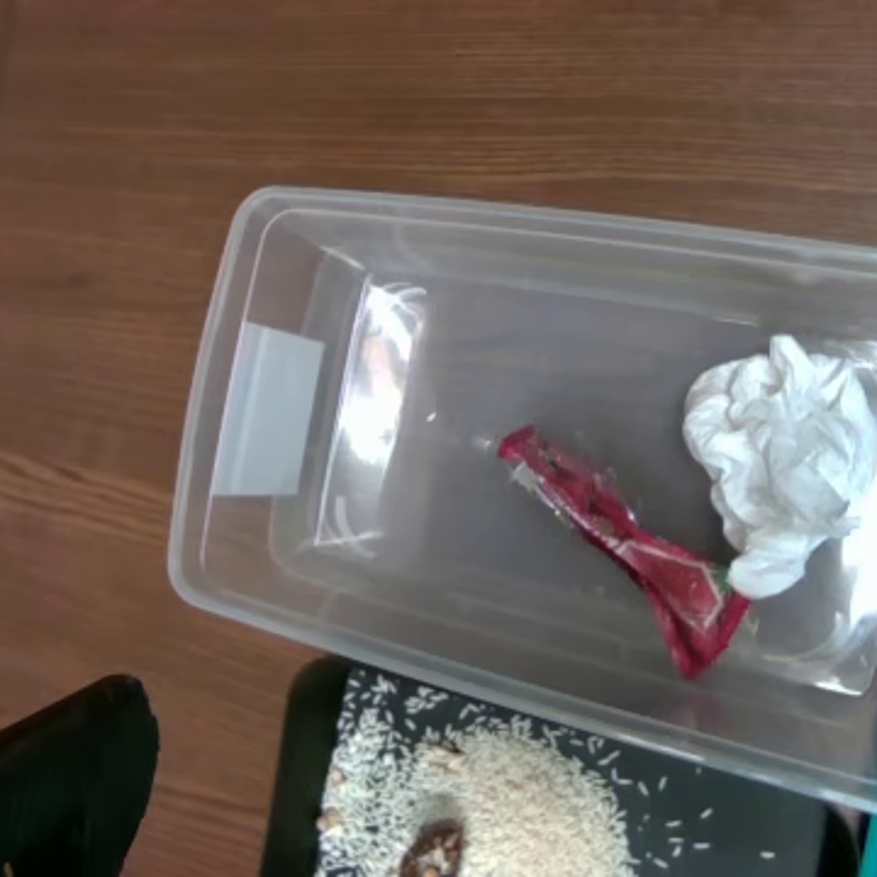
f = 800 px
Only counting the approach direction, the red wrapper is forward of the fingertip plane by 8 inches.
